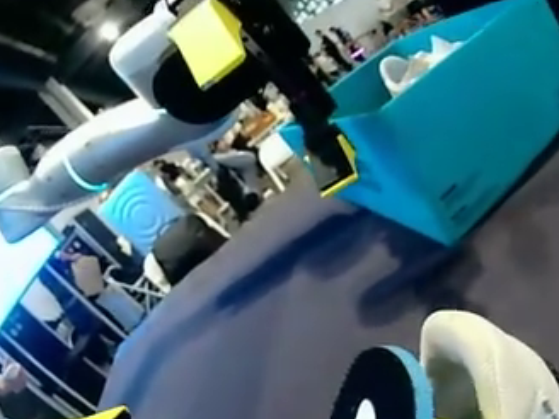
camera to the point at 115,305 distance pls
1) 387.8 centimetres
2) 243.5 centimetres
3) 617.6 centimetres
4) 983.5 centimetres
1)
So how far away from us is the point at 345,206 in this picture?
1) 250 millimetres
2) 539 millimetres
2)
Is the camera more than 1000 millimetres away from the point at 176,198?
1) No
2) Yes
2)
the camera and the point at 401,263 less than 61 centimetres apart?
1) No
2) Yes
2)
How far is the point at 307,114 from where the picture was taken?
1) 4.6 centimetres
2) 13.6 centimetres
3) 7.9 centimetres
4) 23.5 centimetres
4)
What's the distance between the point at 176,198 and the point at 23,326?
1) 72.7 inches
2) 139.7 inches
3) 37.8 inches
1)
